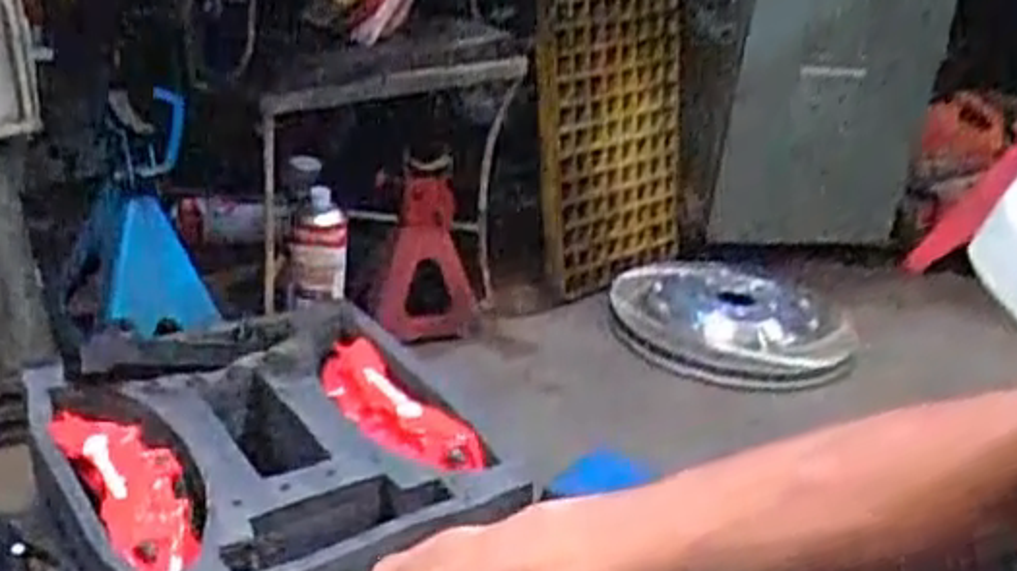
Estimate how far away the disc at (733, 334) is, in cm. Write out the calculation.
Edges: (607, 294), (854, 356)
Physical size: about 39.7 cm
Size in pixels = sqrt((854 - 607)^2 + (356 - 294)^2) = 255 px
Focal length: about 1190 px
Depth = focal length * physical size / size in pixels = 1190 * 39.7 / 255 = 185.3 cm
